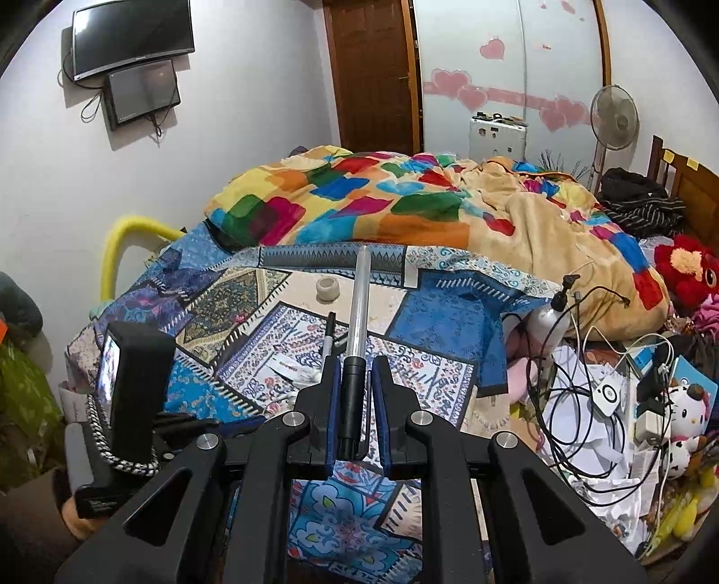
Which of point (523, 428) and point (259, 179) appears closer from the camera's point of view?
point (523, 428)

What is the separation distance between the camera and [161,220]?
1112 mm

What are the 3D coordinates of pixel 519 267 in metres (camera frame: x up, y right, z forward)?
(0.054, 0.305, 0.434)

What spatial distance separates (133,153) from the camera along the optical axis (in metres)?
0.839

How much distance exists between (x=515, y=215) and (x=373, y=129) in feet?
7.597

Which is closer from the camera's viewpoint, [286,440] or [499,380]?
[286,440]

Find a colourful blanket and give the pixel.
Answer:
[382,201]

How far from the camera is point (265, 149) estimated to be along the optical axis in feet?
5.622

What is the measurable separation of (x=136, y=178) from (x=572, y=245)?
1586 mm

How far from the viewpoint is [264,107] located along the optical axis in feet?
5.107

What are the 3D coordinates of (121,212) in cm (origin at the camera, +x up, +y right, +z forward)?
(37.9, -102.5, 88.0)

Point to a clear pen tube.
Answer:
(361, 296)

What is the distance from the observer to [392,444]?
65 mm

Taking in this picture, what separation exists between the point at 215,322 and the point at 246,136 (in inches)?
62.80

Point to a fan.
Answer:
(614, 119)

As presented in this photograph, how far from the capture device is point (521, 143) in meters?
1.200

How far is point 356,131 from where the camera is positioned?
242.0cm

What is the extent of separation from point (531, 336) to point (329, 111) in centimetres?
282.5

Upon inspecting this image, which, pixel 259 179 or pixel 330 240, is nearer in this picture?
pixel 330 240

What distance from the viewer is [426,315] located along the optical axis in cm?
39.2
